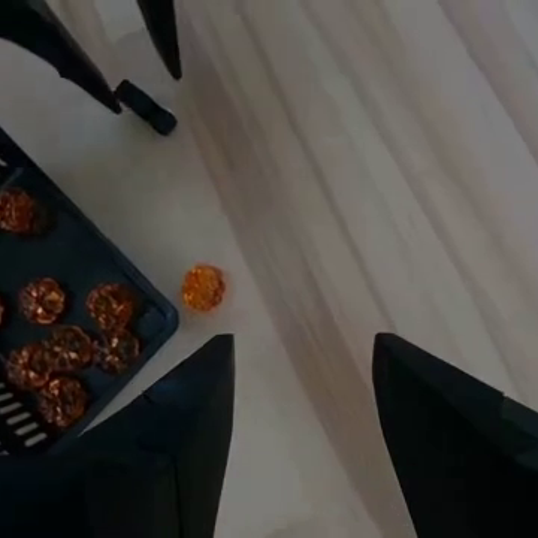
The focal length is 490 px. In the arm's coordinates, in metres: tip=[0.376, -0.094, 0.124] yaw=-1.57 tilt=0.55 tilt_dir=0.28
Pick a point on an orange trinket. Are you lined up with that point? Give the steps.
Orange trinket: at (203, 287)
Where the gripper would land: (322, 356)
Offset right in the image ≈ -0.056 m
Offset up in the image ≈ 0.033 m
Image right, in the arm's axes = (cos(yaw), sin(yaw)) = (cos(-1.57), sin(-1.57)) = (0.001, -1.000)
Image up, in the arm's axes = (-sin(yaw), cos(yaw)) = (1.000, 0.001)
Move = offset right × image right + offset up × image up = -0.056 × (0.001, -1.000) + 0.033 × (1.000, 0.001) = (0.033, 0.056) m
Target = tip + move = (0.376, -0.094) + (0.033, 0.056) = (0.409, -0.038) m
Distance to move = √(0.033² + 0.056²) = 0.065 m
Lined up (within 0.02 m)? 0.065 ≥ 0.02, so no
